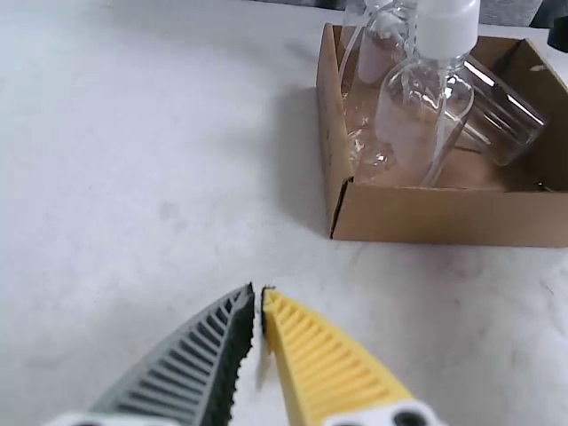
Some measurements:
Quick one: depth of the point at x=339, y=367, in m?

0.100 meters

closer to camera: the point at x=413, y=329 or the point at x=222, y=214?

the point at x=413, y=329

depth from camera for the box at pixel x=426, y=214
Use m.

0.243 meters

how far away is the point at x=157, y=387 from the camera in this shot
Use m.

0.090 meters

